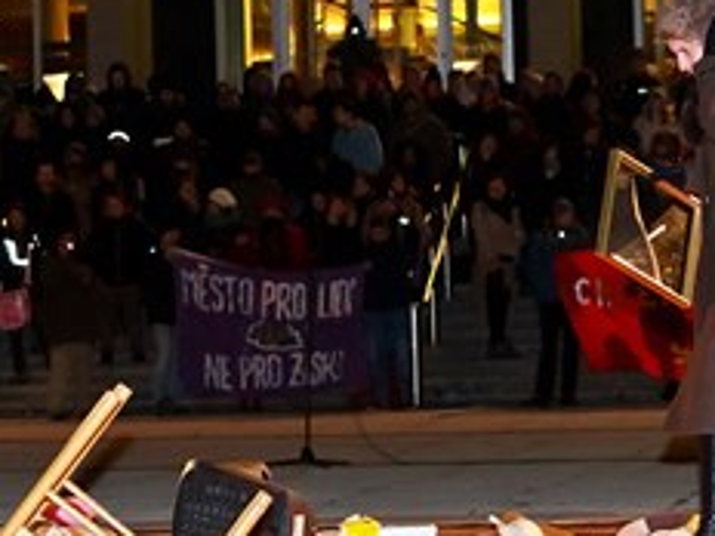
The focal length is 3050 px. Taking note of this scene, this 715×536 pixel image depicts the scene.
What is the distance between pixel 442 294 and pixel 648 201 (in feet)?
55.2

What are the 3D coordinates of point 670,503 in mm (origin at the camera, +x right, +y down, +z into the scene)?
(1525, 1151, 14864)

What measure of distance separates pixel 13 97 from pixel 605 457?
46.4 ft

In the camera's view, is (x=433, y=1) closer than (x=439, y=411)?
No

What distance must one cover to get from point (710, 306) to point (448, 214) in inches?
672

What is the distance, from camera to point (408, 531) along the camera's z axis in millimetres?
12759

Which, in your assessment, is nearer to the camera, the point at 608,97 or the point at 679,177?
the point at 679,177

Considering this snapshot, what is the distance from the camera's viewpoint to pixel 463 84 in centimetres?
3007

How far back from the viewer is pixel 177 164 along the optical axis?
26.8m

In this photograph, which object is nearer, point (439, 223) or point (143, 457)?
point (143, 457)

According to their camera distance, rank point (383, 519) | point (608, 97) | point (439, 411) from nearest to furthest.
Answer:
point (383, 519) < point (439, 411) < point (608, 97)

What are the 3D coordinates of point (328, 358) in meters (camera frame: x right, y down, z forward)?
(-0.21, 0.67, 22.47)

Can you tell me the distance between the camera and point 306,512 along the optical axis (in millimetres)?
12176

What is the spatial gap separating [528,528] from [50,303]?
13.8 metres

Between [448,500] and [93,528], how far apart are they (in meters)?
5.75

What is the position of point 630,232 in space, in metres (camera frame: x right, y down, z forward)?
(1.00, -0.13, 11.15)

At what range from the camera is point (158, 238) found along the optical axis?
26.0 m

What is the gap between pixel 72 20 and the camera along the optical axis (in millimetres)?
38855

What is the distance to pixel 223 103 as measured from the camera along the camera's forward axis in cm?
2896

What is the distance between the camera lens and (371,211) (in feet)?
81.4

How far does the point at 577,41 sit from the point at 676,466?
65.8 feet

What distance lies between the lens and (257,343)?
22448 millimetres

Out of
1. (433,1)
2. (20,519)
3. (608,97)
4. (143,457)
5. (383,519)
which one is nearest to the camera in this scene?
(20,519)
